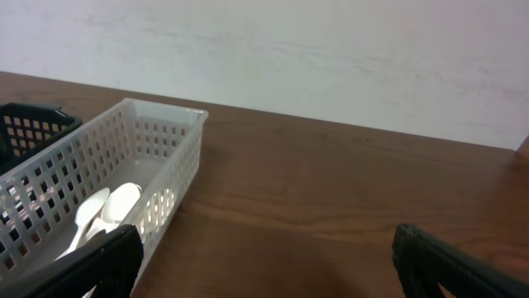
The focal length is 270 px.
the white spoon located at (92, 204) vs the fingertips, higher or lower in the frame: Higher.
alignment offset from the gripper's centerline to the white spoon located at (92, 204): 7.4 in to the left; 4.2 in down.
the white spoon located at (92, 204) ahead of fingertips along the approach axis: 6.6 in.
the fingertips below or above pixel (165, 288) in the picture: Above.
